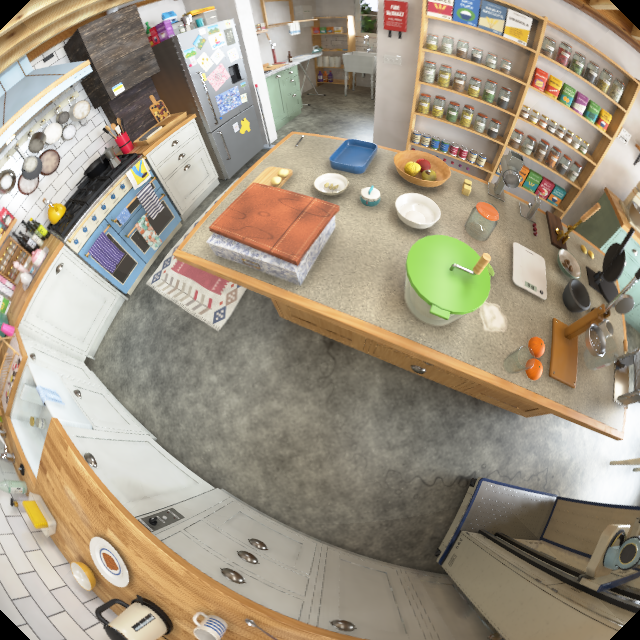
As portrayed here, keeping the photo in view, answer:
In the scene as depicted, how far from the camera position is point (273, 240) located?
750 millimetres

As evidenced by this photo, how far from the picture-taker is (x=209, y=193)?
242.9cm

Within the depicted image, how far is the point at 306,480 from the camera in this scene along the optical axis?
52.68 inches

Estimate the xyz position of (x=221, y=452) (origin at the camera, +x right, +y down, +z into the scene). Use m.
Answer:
(-0.627, 0.843, 1.426)

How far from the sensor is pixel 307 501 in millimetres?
1283

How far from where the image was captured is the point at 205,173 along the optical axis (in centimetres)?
221.0

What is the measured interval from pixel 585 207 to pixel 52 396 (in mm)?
4295

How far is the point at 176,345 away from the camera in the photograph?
1743 millimetres

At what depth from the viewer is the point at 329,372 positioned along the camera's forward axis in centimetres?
159.7

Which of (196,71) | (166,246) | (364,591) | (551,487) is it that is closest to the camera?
(364,591)

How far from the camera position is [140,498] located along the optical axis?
71.0cm

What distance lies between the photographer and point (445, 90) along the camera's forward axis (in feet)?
4.488

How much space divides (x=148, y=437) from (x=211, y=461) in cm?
45.6

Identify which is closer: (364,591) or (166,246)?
(364,591)

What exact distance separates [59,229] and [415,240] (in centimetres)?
235.6

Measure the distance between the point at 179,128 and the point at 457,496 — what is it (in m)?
3.509

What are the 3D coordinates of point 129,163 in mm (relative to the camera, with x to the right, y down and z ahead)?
(-1508, -1239, 1403)

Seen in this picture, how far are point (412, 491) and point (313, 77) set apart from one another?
637.0 cm

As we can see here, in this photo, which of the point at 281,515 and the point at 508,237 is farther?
the point at 281,515

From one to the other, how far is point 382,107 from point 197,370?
2724mm

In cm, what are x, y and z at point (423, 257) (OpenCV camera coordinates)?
(27.0, -16.3, 62.9)

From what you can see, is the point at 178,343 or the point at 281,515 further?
the point at 178,343

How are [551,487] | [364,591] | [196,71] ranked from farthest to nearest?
[196,71]
[551,487]
[364,591]
